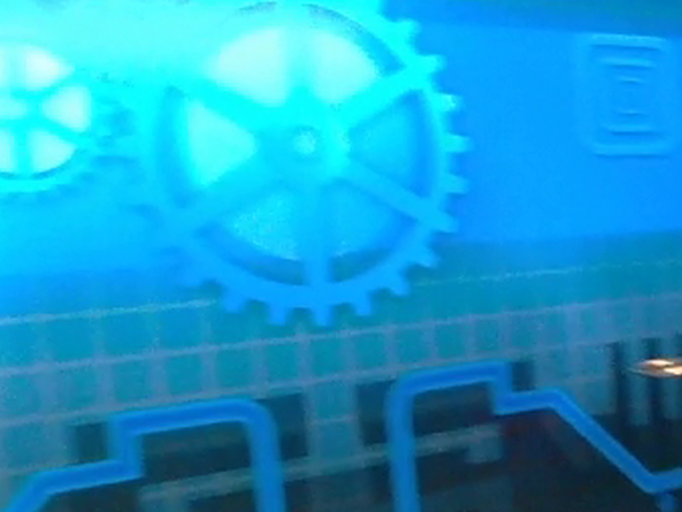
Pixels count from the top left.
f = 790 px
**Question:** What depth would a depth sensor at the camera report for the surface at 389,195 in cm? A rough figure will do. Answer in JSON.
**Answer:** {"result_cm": 67}

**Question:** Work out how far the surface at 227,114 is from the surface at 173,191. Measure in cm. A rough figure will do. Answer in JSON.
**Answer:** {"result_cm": 7}

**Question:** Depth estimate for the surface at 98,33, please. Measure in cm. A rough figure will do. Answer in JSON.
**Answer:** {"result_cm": 61}

